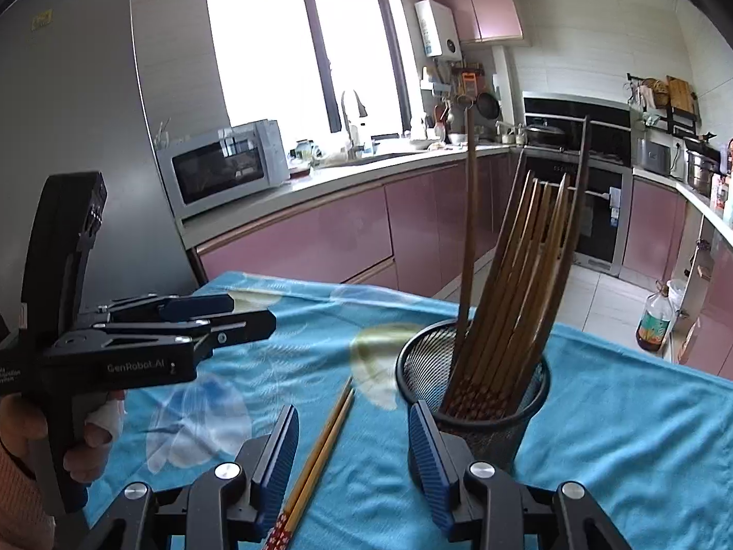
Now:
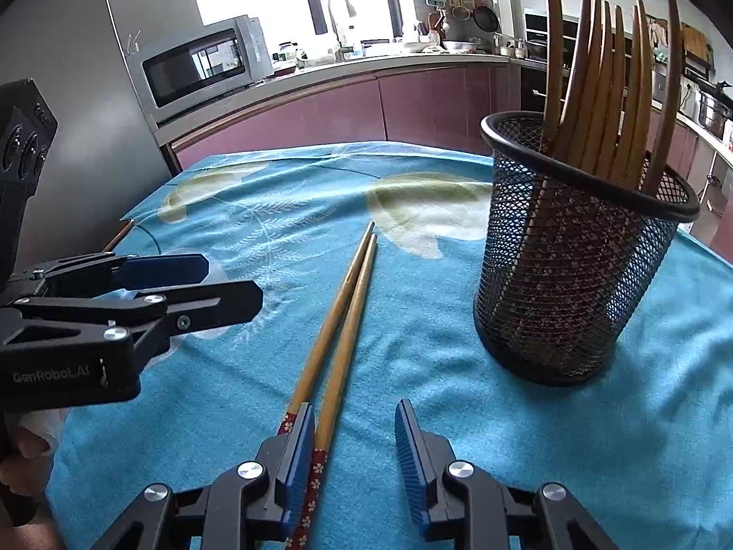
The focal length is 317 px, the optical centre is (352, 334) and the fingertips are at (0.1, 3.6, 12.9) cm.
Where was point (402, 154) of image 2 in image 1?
[384, 304]
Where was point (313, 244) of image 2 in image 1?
[308, 390]
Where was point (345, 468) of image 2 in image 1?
[312, 542]
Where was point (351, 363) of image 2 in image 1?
[320, 479]
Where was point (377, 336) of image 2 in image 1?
[342, 466]
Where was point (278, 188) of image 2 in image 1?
[285, 328]
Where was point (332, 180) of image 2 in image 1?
[327, 326]
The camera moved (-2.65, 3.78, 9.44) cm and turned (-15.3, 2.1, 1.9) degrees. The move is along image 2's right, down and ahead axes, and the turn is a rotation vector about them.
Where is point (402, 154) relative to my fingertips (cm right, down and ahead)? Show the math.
Same point in image 1: (384, 304)
Lens distortion: too large to triangulate
Depth by eye ≈ 27.9 cm
Right of the camera ≈ 5.1 cm
Down from the camera ≈ -18.0 cm
Offset = (right, down, depth) - fingertips = (5.1, -18.0, 27.9) - (0.1, 3.6, 12.9) = (5.0, -21.6, 15.0) cm
Is that point where the fingertips would close? no
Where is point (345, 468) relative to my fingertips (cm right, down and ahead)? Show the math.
Same point in image 1: (312, 542)
Lens distortion: too large to triangulate
Depth by eye ≈ 11.9 cm
Right of the camera ≈ -0.3 cm
Down from the camera ≈ 5.4 cm
Offset = (right, down, depth) - fingertips = (-0.3, 5.4, 11.9) - (0.1, 3.6, 12.9) = (-0.4, 1.8, -1.0) cm
Is that point where the fingertips would close? maybe
